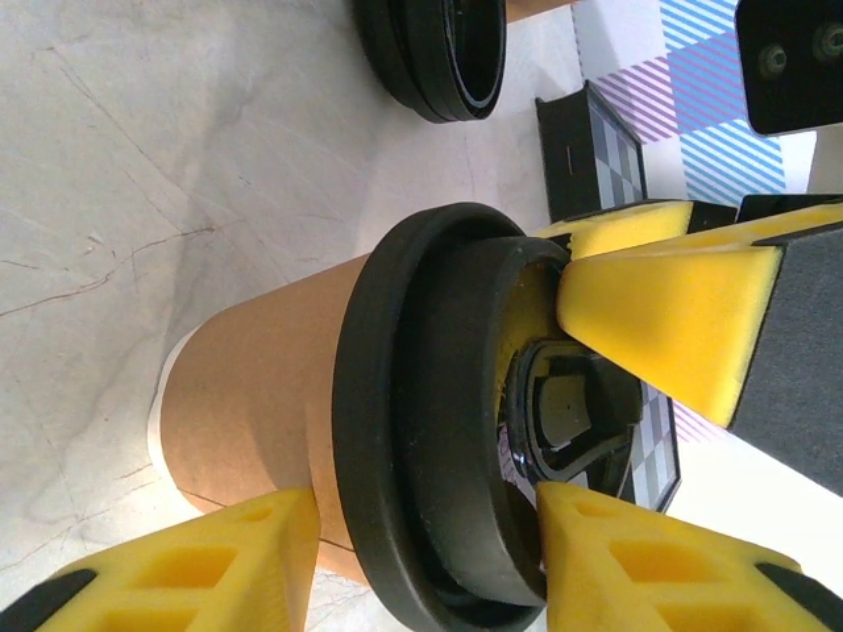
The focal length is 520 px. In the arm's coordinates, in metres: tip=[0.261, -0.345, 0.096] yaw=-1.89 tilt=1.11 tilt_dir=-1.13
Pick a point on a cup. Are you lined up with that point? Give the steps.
Cup: pixel (265, 382)
Where the gripper would land if it went straight down: (185, 488)
Offset right in the picture ≈ -0.012 m (measured parallel to the ground, though from here the point appears right of the landing spot)
Offset up in the picture ≈ 0.024 m
Picture right, in the arm's axes = (cos(yaw), sin(yaw)) = (cos(-1.89), sin(-1.89)) = (-0.314, -0.949)
Picture up, in the arm's axes = (-sin(yaw), cos(yaw)) = (0.949, -0.314)
Move = offset right × picture right + offset up × picture up = -0.012 × (-0.314, -0.949) + 0.024 × (0.949, -0.314) = (0.027, 0.004) m
Target = tip + move = (0.261, -0.345) + (0.027, 0.004) = (0.288, -0.341) m
Length of the move = √(0.027² + 0.004²) = 0.027 m
Lined up (within 0.02 m)? 0.027 ≥ 0.02, so no
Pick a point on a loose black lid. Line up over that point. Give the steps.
Loose black lid: pixel (441, 54)
Where the gripper would land if it went straight down: (185, 488)
Offset right in the picture ≈ 0.077 m
Offset up in the picture ≈ 0.163 m
Picture right, in the arm's axes = (cos(yaw), sin(yaw)) = (cos(-1.89), sin(-1.89)) = (-0.314, -0.949)
Picture up, in the arm's axes = (-sin(yaw), cos(yaw)) = (0.949, -0.314)
Move = offset right × picture right + offset up × picture up = 0.077 × (-0.314, -0.949) + 0.163 × (0.949, -0.314) = (0.131, -0.124) m
Target = tip + move = (0.261, -0.345) + (0.131, -0.124) = (0.392, -0.469) m
Length of the move = √(0.131² + (-0.124)²) = 0.180 m
Lined up before moving (within 0.02 m)? 0.180 ≥ 0.02, so no
